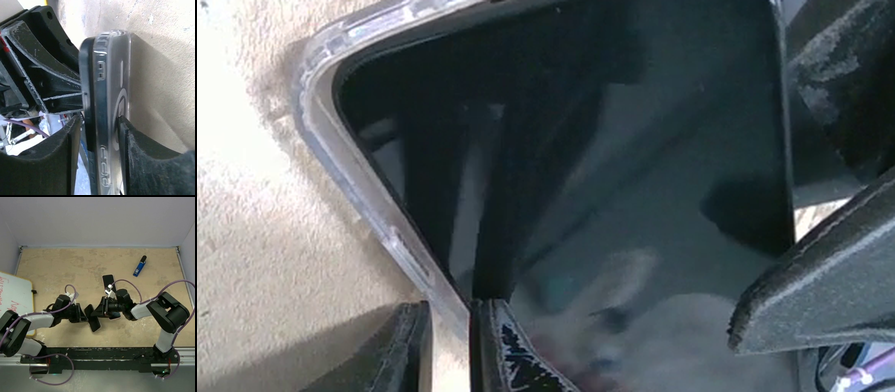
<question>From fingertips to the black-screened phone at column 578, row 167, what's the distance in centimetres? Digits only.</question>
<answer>5.1</answer>
